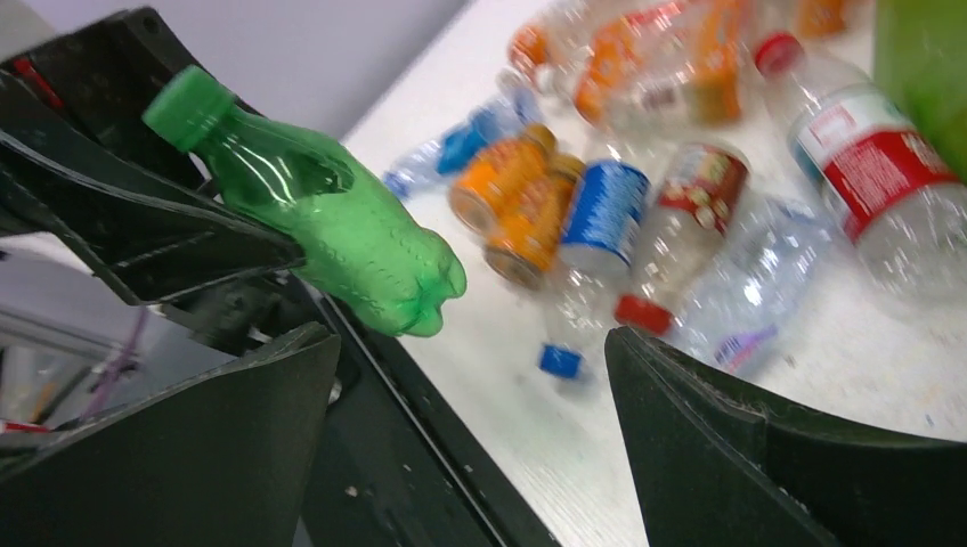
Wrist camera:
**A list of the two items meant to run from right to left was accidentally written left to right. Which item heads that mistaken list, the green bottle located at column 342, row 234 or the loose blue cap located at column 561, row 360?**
The green bottle.

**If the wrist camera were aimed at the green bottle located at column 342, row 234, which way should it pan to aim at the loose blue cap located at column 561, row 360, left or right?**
Right.

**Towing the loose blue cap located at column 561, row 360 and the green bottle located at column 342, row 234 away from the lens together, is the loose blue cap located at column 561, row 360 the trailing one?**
No.

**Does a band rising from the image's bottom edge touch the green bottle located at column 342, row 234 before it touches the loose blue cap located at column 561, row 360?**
No.

